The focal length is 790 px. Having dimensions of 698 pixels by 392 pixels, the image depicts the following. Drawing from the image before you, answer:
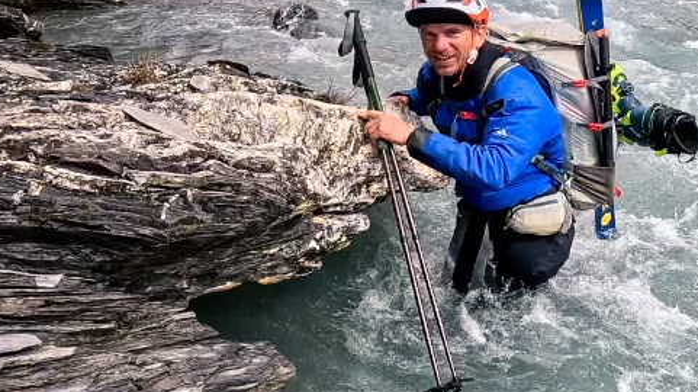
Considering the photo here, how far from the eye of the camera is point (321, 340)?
552cm

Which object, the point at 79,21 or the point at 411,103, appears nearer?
the point at 411,103

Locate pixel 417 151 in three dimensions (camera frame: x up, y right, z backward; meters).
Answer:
(0.26, 0.42, -4.64)

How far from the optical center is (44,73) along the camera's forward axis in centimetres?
587

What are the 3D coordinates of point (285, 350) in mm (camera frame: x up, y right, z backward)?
(-1044, -406, -5365)

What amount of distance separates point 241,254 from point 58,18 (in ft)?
30.1

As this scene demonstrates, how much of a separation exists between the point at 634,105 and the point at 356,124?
219cm

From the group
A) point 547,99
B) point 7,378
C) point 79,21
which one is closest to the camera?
point 7,378

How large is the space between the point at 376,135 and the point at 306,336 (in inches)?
66.2

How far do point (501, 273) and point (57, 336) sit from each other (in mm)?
2996

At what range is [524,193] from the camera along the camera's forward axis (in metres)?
5.11

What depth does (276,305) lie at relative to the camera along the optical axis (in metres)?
5.72

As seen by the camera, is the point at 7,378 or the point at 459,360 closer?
the point at 7,378

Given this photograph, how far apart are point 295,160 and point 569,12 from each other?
1266cm

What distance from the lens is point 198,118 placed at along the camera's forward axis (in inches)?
225

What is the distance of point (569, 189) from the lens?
559 cm

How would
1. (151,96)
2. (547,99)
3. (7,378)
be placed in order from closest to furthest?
(7,378) < (547,99) < (151,96)

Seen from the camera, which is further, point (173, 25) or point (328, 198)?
point (173, 25)

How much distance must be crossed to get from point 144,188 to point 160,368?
1.09 m

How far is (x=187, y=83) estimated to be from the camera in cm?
619

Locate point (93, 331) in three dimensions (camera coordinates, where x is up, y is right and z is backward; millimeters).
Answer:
(-706, -1289, -4242)

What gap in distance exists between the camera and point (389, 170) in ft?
16.1

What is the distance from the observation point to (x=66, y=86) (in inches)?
223
